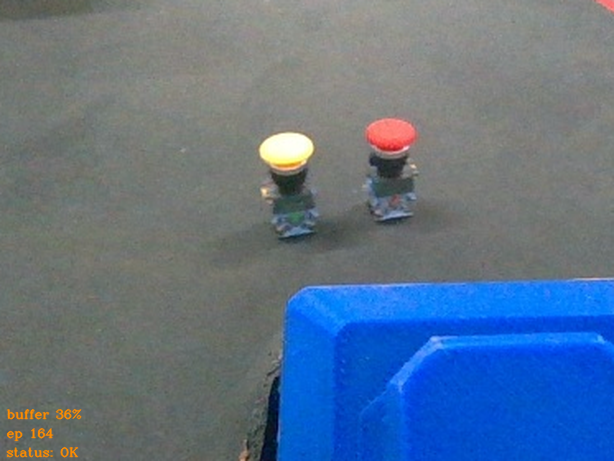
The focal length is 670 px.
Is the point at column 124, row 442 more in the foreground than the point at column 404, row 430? no
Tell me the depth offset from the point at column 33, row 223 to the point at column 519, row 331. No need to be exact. about -51cm
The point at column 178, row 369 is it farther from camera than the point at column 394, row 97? no
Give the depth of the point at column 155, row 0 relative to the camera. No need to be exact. about 102cm
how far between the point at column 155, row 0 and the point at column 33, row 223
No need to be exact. about 55cm
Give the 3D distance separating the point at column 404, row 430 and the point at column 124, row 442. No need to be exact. about 37cm
